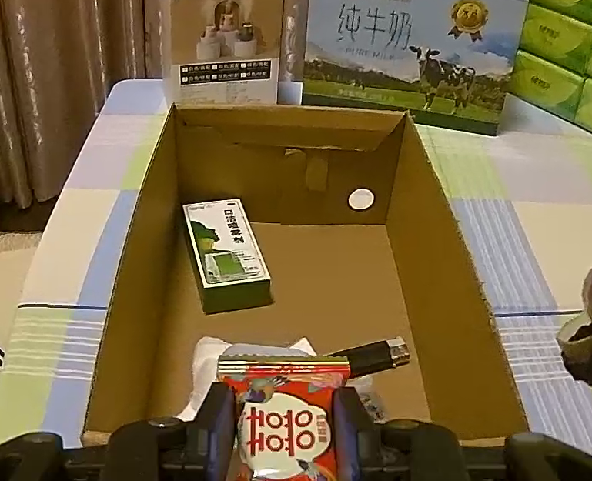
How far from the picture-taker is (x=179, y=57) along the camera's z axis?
2.083 feet

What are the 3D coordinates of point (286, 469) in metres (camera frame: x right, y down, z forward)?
(-0.002, 0.057, 0.136)

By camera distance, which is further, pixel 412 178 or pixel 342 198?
pixel 342 198

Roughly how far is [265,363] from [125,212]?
1.452ft

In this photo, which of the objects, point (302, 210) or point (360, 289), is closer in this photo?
point (360, 289)

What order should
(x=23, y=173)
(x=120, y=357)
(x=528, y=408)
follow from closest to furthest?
(x=120, y=357)
(x=528, y=408)
(x=23, y=173)

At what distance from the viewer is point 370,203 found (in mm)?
561

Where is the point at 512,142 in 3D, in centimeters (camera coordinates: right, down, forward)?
(29.8, -13.6, 74.6)

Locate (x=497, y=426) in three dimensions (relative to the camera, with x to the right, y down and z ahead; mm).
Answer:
(109, 99, 284)

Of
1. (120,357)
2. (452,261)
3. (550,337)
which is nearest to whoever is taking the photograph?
(120,357)

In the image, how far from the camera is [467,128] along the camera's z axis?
75.0 cm

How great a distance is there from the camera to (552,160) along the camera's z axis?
2.360 ft

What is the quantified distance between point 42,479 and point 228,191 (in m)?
0.476

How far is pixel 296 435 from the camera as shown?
143 millimetres

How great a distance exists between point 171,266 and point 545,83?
643 mm

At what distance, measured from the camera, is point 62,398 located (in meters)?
0.396

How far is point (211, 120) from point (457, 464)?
1.468ft

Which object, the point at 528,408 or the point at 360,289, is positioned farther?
the point at 360,289

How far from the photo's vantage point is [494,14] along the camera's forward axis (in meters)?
0.646

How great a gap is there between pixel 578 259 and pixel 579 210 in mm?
101

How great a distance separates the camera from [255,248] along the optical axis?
49.5 cm

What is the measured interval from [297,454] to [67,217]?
1.606 ft

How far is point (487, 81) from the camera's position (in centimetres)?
70.4
